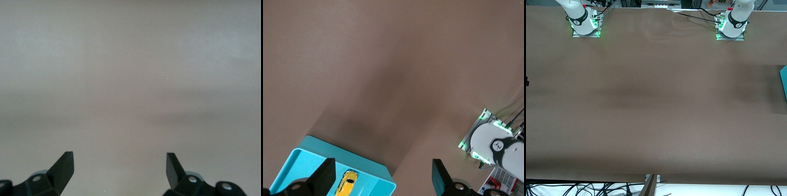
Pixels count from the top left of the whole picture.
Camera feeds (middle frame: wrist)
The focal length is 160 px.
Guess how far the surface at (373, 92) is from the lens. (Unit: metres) 0.528
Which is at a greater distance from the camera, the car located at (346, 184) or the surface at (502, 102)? surface at (502, 102)
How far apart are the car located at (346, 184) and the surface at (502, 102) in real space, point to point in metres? 0.684
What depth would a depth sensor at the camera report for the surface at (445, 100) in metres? 0.604
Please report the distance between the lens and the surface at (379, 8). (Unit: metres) 0.478
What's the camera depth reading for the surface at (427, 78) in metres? 0.566
